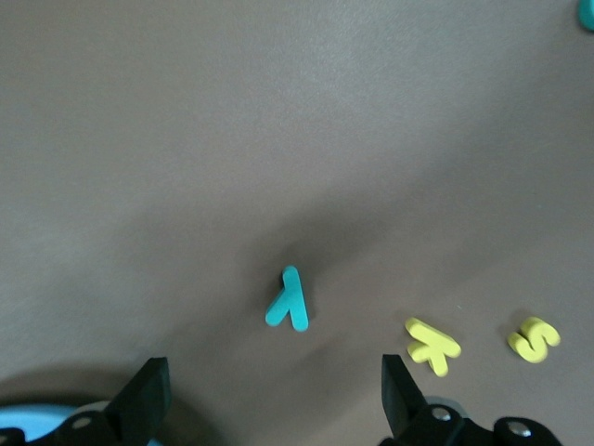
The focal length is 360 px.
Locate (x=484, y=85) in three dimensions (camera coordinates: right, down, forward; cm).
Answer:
(9.5, -7.3, 18.3)

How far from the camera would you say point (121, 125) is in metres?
0.179

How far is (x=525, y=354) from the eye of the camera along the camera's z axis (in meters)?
0.206

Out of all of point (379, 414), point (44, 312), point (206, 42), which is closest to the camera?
point (206, 42)

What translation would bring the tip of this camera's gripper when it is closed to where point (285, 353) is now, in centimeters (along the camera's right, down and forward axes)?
(0.2, 1.0, 4.1)

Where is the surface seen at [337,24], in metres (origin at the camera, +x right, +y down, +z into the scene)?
(0.018, -0.099, 0.175)

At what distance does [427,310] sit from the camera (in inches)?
8.05

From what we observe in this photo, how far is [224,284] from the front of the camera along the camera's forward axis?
0.644ft

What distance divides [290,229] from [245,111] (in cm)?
6.4

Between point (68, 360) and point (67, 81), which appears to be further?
point (68, 360)

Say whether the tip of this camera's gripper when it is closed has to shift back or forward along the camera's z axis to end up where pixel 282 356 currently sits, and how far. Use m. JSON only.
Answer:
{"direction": "forward", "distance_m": 0.041}

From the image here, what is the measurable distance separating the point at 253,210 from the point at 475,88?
131 mm

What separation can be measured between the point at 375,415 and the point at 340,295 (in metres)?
0.080

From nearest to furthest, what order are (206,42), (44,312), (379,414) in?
(206,42) → (44,312) → (379,414)

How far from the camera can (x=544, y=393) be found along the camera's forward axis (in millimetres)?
217

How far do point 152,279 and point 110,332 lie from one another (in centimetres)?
3.9

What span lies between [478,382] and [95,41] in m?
0.278

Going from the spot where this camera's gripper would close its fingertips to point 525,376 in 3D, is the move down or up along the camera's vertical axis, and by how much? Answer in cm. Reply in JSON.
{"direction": "down", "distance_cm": 2.8}

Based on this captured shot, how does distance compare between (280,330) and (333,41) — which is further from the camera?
(280,330)

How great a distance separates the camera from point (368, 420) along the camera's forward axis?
0.707 feet

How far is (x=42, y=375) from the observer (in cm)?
20.0

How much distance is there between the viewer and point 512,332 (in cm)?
20.9

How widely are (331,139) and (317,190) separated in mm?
27

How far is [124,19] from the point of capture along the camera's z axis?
17.0 centimetres

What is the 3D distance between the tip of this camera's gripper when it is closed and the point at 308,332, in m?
0.042

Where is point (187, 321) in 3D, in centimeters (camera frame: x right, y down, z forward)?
(-6.2, 5.3, 19.9)

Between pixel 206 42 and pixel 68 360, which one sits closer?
pixel 206 42
